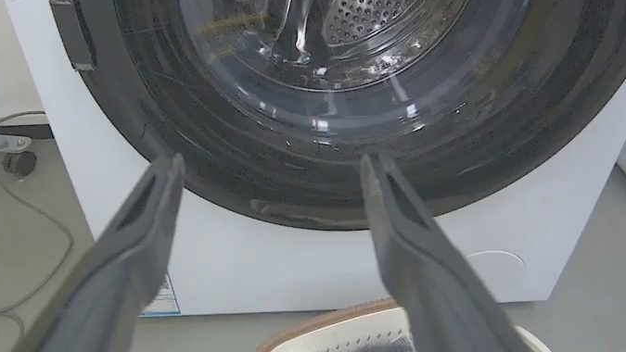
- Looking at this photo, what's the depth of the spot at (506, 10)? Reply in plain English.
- From the look of it, the spot at (506, 10) is 0.411 meters from the camera.
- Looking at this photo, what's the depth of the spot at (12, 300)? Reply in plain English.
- From the look of it, the spot at (12, 300) is 0.713 meters from the camera.
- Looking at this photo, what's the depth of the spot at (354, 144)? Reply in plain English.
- From the look of it, the spot at (354, 144) is 0.472 meters from the camera.
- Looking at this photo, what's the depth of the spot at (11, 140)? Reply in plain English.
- From the look of it, the spot at (11, 140) is 0.984 meters from the camera.
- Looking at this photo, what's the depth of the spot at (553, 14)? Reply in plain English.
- From the look of it, the spot at (553, 14) is 0.379 meters from the camera.
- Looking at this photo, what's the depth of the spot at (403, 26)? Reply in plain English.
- From the look of it, the spot at (403, 26) is 0.448 meters from the camera.
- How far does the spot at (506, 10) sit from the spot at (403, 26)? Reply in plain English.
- distance from the spot at (403, 26) to the spot at (506, 10) is roughly 0.093 meters
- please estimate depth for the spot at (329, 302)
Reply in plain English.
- The range from the camera to the spot at (329, 302) is 0.646 meters.
